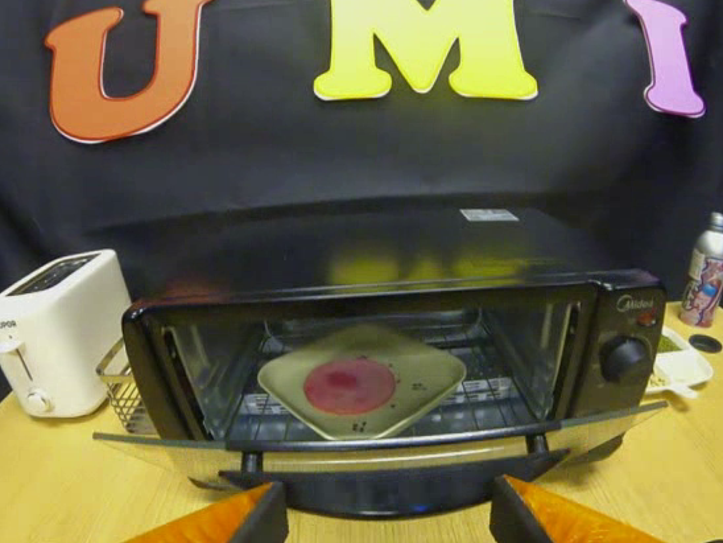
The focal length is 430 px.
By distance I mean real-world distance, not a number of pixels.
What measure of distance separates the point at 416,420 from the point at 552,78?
1.829ft

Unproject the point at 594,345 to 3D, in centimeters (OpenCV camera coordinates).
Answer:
(13.3, 4.6, 21.2)

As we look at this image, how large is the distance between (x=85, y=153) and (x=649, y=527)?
2.697 feet

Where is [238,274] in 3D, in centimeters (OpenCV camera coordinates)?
(-7.9, 0.1, 26.2)

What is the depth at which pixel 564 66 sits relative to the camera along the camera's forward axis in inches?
20.11

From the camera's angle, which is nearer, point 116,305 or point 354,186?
point 116,305

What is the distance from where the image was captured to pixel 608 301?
0.664 ft

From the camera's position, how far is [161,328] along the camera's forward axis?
216 mm

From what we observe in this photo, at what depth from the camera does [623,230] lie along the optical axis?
600 millimetres

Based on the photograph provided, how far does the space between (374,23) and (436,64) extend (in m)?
0.11

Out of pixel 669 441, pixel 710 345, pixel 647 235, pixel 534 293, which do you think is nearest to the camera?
pixel 534 293

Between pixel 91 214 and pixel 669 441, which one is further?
pixel 91 214

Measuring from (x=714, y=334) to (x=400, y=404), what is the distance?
1.551ft

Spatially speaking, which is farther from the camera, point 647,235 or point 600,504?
point 647,235

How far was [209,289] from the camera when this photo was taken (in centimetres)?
23.2

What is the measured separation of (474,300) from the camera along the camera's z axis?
8.17 inches

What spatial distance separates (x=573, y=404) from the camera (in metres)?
0.23

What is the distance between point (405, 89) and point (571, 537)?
575 millimetres

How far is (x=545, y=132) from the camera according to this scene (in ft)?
1.78

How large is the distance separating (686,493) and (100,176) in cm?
81.2

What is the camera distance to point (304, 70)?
51.9 cm

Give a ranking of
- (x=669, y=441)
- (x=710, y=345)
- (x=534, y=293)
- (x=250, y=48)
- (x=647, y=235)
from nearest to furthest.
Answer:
(x=534, y=293)
(x=669, y=441)
(x=710, y=345)
(x=250, y=48)
(x=647, y=235)

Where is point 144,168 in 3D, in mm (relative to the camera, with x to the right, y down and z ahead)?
(-316, -175, 541)
